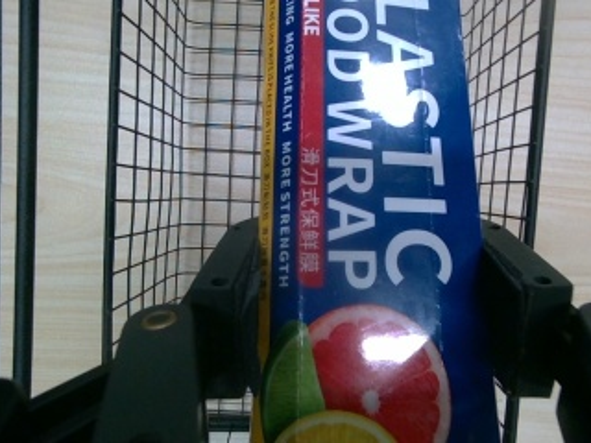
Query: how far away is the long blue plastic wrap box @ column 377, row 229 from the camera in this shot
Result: Estimated at 7.9 cm.
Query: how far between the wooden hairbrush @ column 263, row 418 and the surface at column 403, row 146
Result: I can't spot any wooden hairbrush.
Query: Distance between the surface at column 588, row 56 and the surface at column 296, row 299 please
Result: ~23.0 cm
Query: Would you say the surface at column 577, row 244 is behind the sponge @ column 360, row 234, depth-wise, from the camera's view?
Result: I can't see the sponge here.
